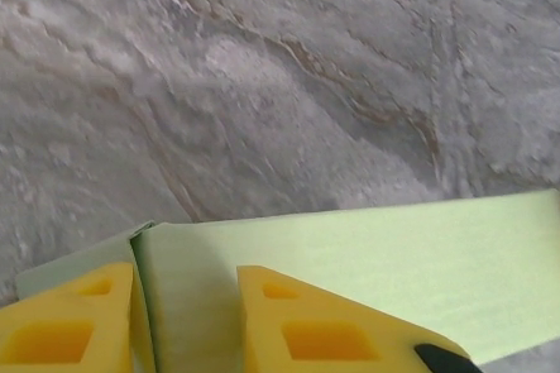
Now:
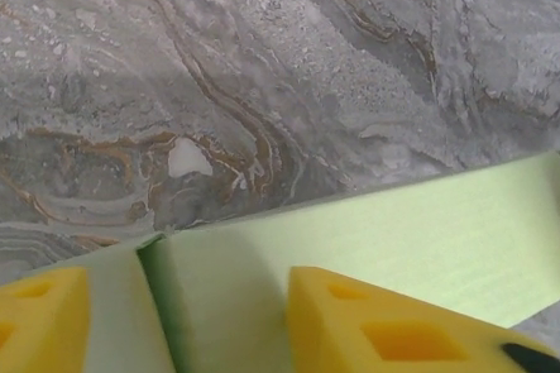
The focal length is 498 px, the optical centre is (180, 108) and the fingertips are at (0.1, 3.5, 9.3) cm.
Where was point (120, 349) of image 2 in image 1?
out of view
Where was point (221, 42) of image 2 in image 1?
[211, 156]
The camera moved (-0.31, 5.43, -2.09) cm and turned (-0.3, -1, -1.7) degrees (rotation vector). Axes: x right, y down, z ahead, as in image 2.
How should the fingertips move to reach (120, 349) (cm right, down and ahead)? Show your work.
Same point in image 1: out of view, so can't triangulate
Depth by eye ~ 9.2 cm
Right of the camera = (x - centre x) * depth / focal length = (120 - 180) * 9.2 / 498 = -1.1 cm
Down from the camera = (y - centre y) * depth / focal length = (349 - 108) * 9.2 / 498 = 4.5 cm
Offset = (right, down, depth) - fingertips = (-1.1, 4.5, 9.2) - (0.1, 3.5, 9.3) = (-1.2, 1.0, -0.1) cm
If I closed now, would that point be between the fingertips? yes
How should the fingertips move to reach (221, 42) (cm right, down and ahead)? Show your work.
Same point in image 1: (211, 156)
Lens distortion: small
Corrected for the turn = (211, 156) rotated by (0.3, 1, 1.7) degrees = (218, 154)
Disparity in y = 154 - 42 = 112 px
Pixels from centre = 154 - 108 = 46 px
Depth = (focal length * move down - pixels from centre * move ahead) / disparity = (498 * 5.43 - 46 * (-2.09)) / 112 = (2704.14 - (-96.14)) / 112 = 2800.28 / 112 = 25.0 cm
Right of the camera = (x - centre x) * depth / focal length = (221 - 180) * 25.0 / 498 = 2.1 cm
Down from the camera = (y - centre y) * depth / focal length = (42 - 108) * 25.0 / 498 = -3.3 cm
Offset = (right, down, depth) - fingertips = (2.1, -3.3, 25.0) - (0.1, 3.5, 9.3) = (2.0, -6.8, 15.7) cm
If I closed now, would that point be between the fingertips? no
